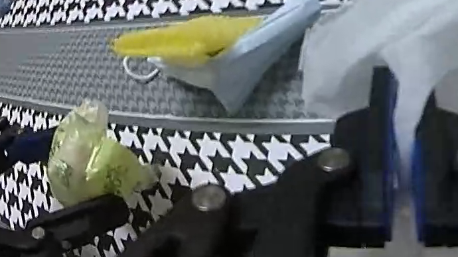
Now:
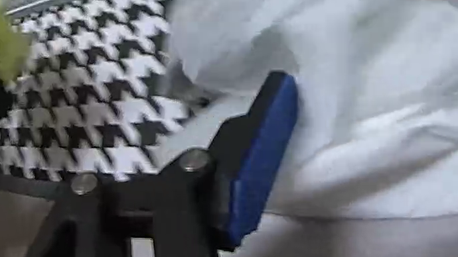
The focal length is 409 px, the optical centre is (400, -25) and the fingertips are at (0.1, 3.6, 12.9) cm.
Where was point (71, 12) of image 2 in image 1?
[181, 142]
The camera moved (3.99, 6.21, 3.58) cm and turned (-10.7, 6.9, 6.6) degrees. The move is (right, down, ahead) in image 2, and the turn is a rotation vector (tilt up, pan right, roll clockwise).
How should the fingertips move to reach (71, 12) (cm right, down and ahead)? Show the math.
Match in image 1: (181, 142)
Lens distortion: too large to triangulate
Depth ≈ 18.4 cm
Right of the camera ≈ -19.7 cm
Down from the camera ≈ 2.2 cm
Offset = (right, down, depth) − fingertips = (-19.7, 2.2, 18.4) − (0.1, 3.6, 12.9) = (-19.8, -1.4, 5.5) cm
Would closing now pinch that exact spot? no
